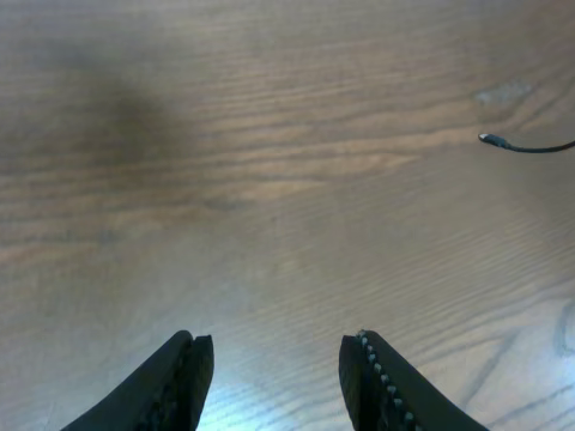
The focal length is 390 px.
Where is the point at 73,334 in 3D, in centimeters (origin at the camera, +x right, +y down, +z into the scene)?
(-13.8, 7.7, 24.7)

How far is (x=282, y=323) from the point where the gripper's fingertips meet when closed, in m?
0.203

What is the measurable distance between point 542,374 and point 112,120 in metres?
0.429

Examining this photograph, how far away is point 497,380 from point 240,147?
0.299 meters

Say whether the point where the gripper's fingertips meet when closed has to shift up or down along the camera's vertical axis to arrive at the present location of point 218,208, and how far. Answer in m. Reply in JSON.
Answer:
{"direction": "up", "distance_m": 0.039}

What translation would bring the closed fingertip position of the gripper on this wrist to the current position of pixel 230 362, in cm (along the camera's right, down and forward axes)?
(-3.7, 7.0, 17.9)

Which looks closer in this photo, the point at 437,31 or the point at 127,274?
the point at 127,274

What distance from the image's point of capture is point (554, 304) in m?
0.382

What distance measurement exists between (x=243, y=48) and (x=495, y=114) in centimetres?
27.2

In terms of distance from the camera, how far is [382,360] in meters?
0.078

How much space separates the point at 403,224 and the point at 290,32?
7.93 inches

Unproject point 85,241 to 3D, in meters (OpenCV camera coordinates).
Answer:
(-0.138, 0.018, 0.261)

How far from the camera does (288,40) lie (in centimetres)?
35.2

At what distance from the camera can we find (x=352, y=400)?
94mm

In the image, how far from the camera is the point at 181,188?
0.291 m

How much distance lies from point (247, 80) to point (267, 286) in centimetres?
17.3

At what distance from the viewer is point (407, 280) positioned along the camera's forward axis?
33.6cm

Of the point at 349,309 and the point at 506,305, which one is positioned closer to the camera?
the point at 349,309

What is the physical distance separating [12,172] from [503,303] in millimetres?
415

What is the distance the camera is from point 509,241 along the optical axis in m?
0.382

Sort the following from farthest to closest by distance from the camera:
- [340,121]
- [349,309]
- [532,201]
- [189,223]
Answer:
[532,201] → [340,121] → [349,309] → [189,223]

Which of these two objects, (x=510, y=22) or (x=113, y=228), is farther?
(x=510, y=22)

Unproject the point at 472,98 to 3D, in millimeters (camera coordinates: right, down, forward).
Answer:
(193, -122, 410)

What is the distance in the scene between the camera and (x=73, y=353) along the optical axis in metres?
0.244

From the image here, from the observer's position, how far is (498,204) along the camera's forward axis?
0.389 meters

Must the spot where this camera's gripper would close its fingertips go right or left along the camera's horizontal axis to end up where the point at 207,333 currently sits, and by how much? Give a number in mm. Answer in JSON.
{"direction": "left", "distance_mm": 53}

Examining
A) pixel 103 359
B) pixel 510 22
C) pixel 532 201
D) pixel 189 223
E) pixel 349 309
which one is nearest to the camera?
pixel 103 359
